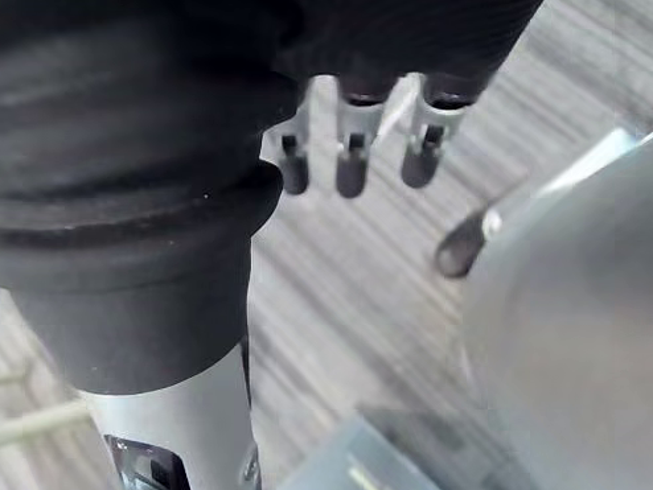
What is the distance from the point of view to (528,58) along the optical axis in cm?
57.9

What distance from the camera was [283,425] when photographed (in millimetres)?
775

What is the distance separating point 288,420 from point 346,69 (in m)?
0.788

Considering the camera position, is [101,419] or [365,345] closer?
[101,419]

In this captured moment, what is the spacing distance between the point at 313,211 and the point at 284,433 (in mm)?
426

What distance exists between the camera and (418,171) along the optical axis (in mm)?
191

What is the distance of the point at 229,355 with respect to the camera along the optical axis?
72 millimetres

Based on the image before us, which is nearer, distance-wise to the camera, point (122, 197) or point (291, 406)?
point (122, 197)

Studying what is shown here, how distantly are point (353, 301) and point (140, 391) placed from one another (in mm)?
648

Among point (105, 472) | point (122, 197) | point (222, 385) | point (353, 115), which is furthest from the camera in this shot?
point (105, 472)

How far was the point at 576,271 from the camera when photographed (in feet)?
0.487

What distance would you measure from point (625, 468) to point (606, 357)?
3.9 cm

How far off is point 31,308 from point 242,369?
0.036 metres

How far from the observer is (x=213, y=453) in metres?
0.075

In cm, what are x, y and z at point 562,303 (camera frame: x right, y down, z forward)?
(9.1, 2.3, 15.1)

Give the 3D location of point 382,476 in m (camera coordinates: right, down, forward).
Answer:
(0.072, 0.295, 0.513)

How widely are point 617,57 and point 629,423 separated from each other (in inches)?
23.63

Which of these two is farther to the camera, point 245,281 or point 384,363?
point 384,363

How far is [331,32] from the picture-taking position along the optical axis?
0.063 m

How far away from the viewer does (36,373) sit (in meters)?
1.086

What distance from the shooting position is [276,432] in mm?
782

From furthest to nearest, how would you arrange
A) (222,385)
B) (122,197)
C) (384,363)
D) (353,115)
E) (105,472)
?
(105,472) > (384,363) > (353,115) > (222,385) > (122,197)

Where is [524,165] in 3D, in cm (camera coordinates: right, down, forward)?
(29.8, -12.0, 58.4)
